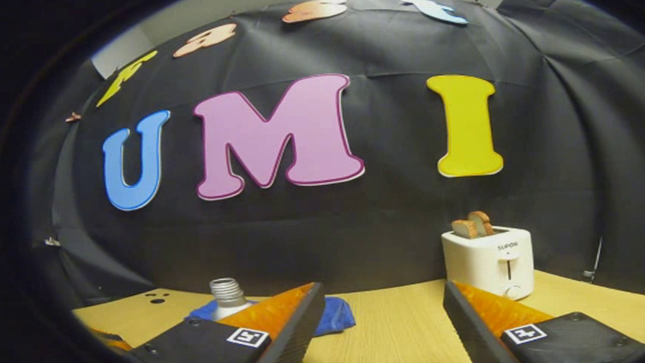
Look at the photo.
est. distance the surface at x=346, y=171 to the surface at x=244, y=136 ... 23.2cm
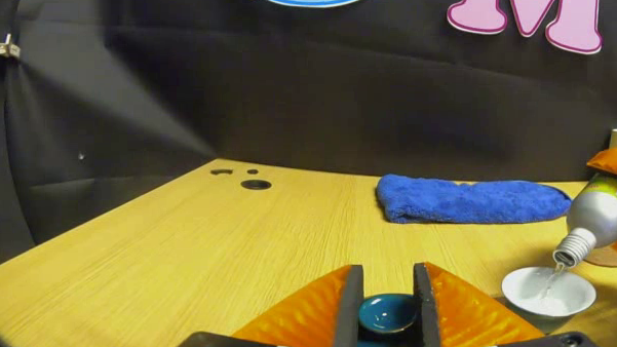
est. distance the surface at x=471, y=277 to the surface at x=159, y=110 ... 64.1cm
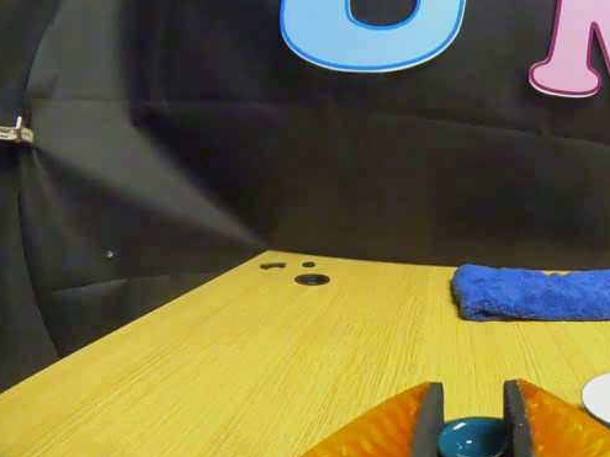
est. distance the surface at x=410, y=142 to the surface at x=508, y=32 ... 25.4cm
